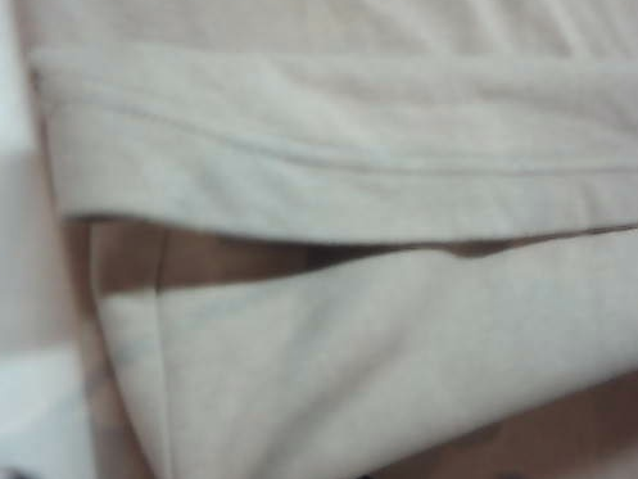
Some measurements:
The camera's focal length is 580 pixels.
i need the depth for point (x=7, y=379)
A. 0.045 metres B. 0.074 metres C. 0.122 metres
C

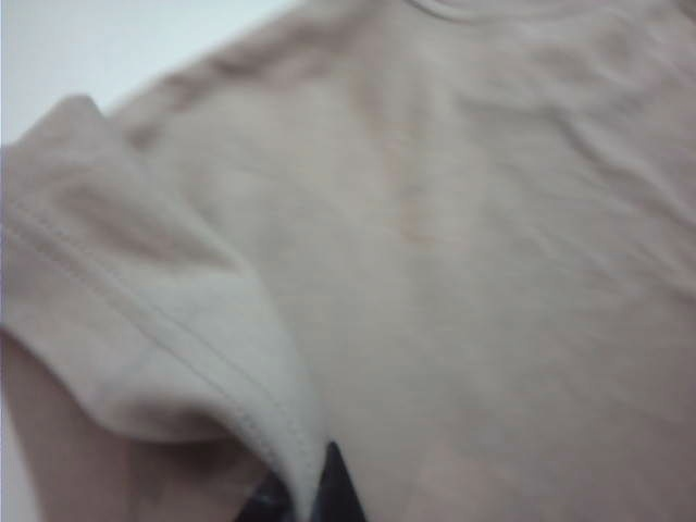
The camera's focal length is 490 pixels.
i need the depth for point (x=476, y=183)
A. 0.106 metres B. 0.053 metres C. 0.026 metres D. 0.213 metres
D

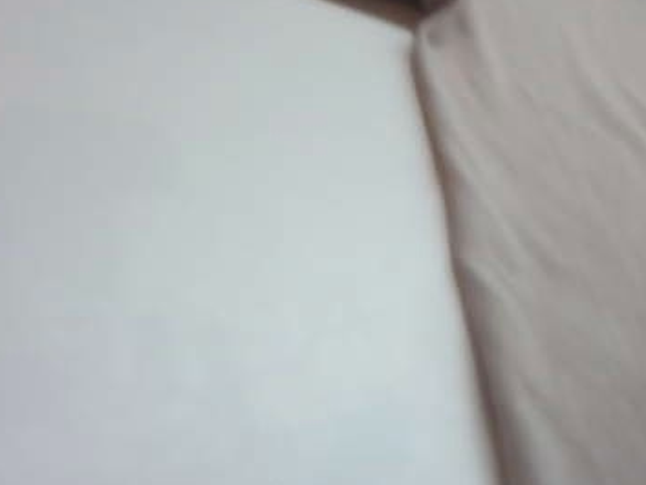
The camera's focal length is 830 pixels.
i need the depth for point (x=476, y=277)
A. 0.216 metres B. 0.457 metres C. 0.666 metres D. 0.314 metres
D

